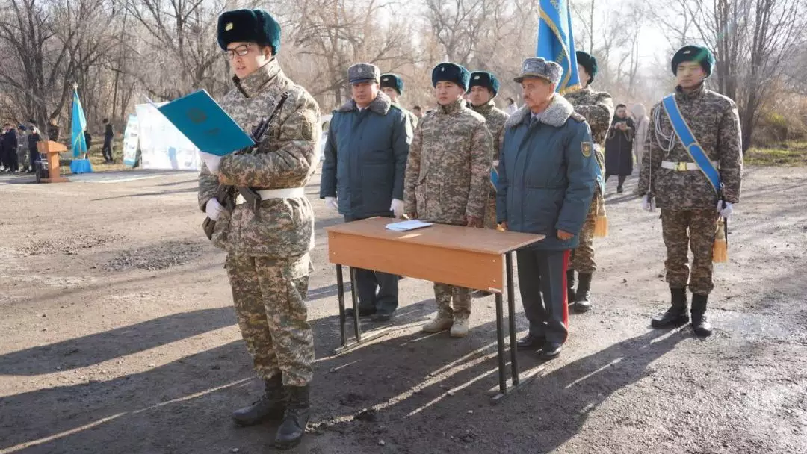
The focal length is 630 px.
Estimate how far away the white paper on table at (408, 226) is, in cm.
419.3
